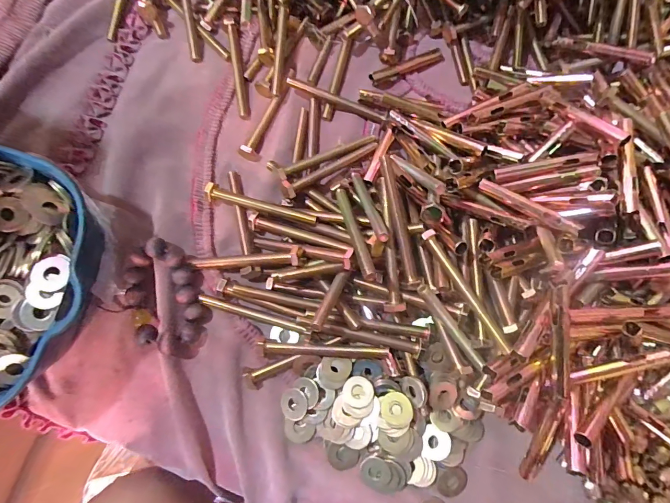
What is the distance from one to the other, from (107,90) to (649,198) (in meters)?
0.493

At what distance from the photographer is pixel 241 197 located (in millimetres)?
352

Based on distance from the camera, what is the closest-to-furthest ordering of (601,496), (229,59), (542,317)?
(542,317) → (601,496) → (229,59)

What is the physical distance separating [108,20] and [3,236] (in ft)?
0.830

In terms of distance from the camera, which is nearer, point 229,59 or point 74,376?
point 74,376

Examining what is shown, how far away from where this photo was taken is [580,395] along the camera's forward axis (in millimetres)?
286

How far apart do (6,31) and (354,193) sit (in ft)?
1.279

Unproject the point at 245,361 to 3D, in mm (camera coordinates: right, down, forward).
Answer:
(-75, 92, 322)

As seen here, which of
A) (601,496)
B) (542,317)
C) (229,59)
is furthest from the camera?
(229,59)

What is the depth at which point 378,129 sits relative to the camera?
0.381 meters

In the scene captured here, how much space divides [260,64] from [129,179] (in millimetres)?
172

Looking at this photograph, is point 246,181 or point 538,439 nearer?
point 538,439

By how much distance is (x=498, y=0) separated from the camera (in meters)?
0.390

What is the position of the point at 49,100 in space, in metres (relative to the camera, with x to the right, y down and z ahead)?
(-0.267, -0.141, 0.361)

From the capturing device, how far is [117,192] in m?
0.347

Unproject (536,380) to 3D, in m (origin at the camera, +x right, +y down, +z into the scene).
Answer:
(0.148, 0.095, 0.283)

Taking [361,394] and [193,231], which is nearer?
[361,394]

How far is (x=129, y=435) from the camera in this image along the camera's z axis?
31.4 cm

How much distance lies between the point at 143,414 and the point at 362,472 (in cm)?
18.4

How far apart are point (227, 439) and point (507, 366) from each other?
22.5 cm

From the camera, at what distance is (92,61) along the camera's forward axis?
38.2 centimetres

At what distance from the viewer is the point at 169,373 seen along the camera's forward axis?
0.313 meters

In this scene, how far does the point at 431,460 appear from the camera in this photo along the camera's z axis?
306mm
